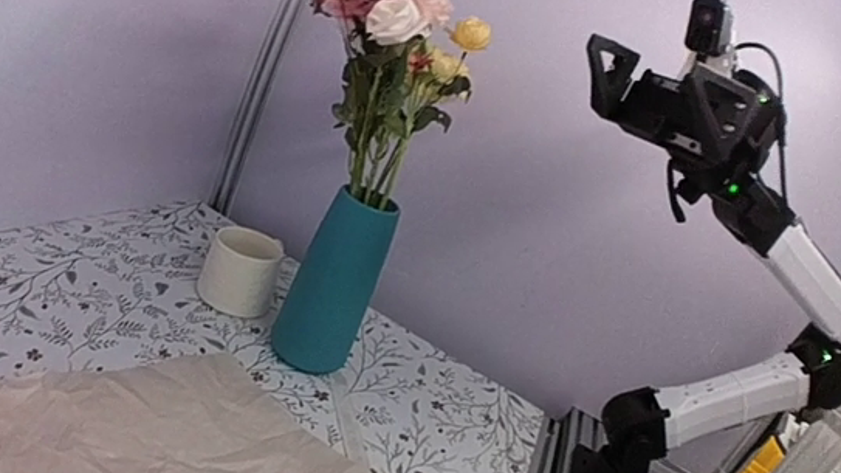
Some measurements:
Which way should a virtual pan shift the view, left or right, so that the cream mug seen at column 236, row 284 drifts toward the centre?
a) right
b) left
b
In a selfie-style mirrored version of this photo, is the cream mug on the right side?
a) yes
b) no
a
